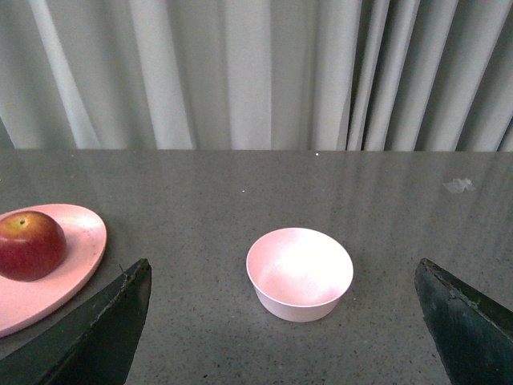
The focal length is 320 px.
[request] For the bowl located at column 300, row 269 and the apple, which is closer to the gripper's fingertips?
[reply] bowl
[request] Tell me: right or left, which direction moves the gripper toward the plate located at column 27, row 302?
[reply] left
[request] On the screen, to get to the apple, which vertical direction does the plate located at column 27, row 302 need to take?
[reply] up
